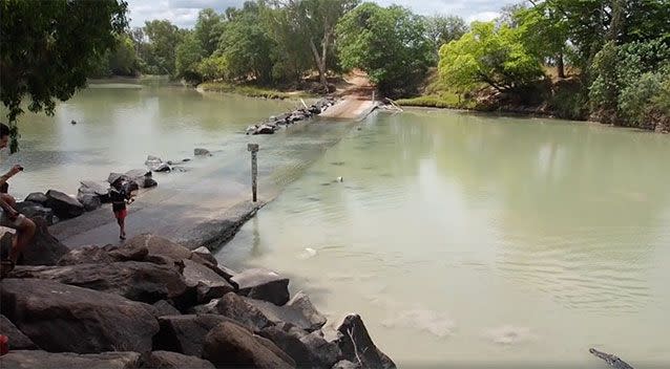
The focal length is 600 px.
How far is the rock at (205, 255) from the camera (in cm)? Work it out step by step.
Opposite edges: (194, 249), (218, 264)
Real size ≈ 41.4 cm
Size in the image = √((218 − 194)² + (264 − 249)²) = 28 px
Depth = focal length × real size ÷ size in the image = 600 × 41.4 ÷ 28 = 887.1 cm
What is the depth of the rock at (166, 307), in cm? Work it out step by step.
Opposite edges: (152, 304), (181, 314)
Real size ≈ 29.7 cm
Size in the image = √((181 − 152)² + (314 − 304)²) = 31 px
Depth = focal length × real size ÷ size in the image = 600 × 29.7 ÷ 31 = 574.8 cm
